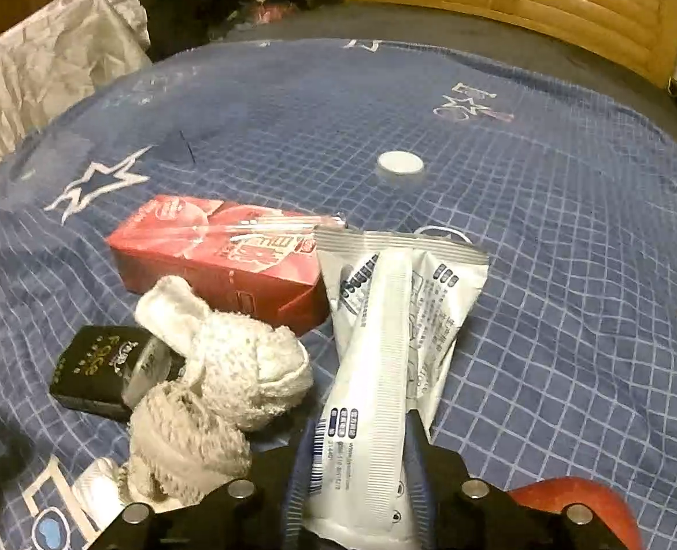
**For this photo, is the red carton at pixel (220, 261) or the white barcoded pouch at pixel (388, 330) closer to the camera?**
The white barcoded pouch, by the look of it.

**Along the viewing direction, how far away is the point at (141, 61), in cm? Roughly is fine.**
Approximately 96 centimeters.

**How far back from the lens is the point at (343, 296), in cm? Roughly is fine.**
It's about 16 centimeters away.

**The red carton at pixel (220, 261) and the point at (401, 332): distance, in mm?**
Best guess: 103 millimeters.

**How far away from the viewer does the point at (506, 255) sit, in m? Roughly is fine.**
About 0.22 meters from the camera.

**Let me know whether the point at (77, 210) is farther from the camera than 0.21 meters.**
yes

